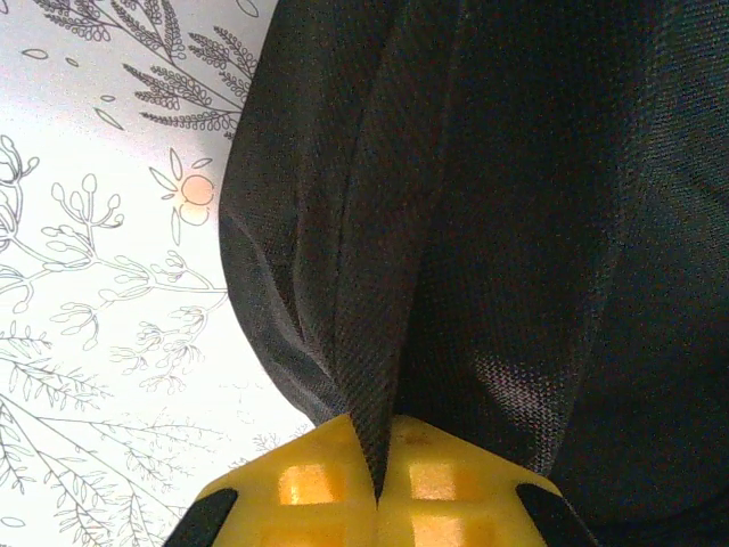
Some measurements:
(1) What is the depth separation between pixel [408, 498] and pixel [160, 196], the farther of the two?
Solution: 8.6 cm
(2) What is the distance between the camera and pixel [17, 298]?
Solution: 14.3 cm
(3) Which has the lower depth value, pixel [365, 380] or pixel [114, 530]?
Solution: Pixel [365, 380]
